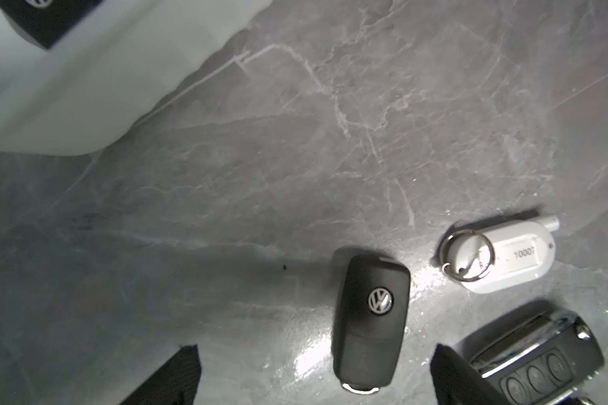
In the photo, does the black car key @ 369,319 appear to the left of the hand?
No
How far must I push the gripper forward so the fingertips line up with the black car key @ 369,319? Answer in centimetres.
3.2 cm
